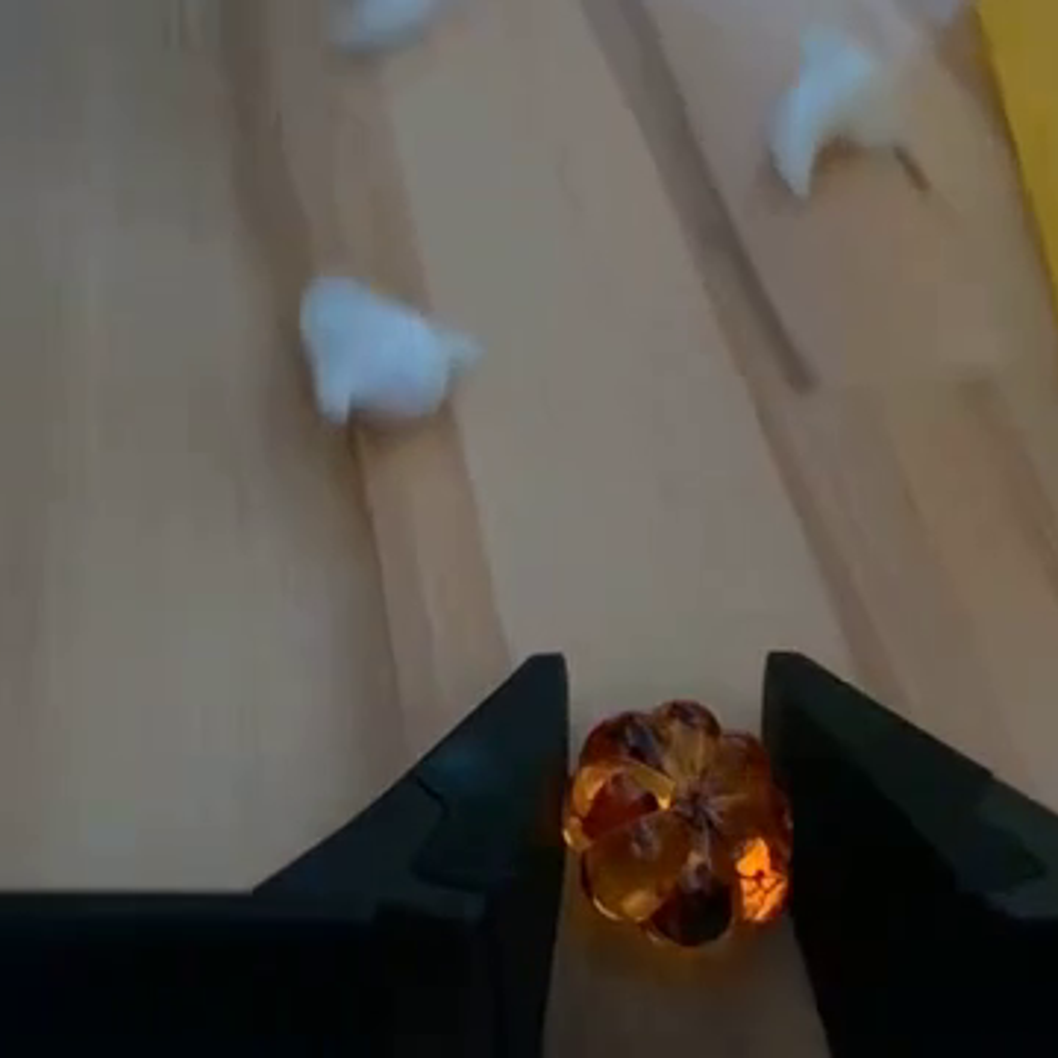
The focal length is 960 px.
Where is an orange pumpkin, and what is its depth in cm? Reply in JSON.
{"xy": [677, 824], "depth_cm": 8.4}
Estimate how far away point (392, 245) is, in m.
0.148
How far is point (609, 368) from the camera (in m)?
0.138
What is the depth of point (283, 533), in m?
0.119
